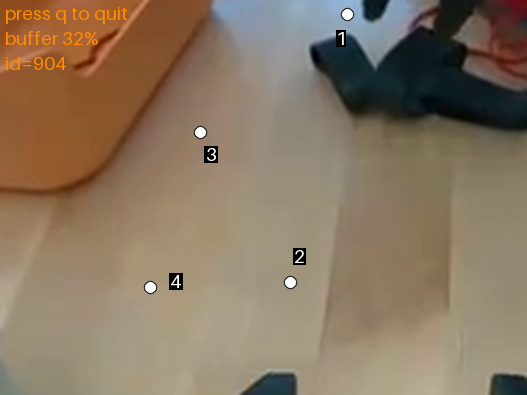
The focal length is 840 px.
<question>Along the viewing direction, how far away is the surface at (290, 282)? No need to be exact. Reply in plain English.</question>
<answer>Estimated at 329 mm.</answer>
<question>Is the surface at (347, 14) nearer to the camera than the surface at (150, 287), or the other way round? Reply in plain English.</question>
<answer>The surface at (150, 287).</answer>
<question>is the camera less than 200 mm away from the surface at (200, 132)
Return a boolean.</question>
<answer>false</answer>
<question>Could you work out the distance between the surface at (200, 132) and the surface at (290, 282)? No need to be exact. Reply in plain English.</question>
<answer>~115 mm</answer>
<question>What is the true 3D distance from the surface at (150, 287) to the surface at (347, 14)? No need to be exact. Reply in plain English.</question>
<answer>Estimated: 196 mm.</answer>
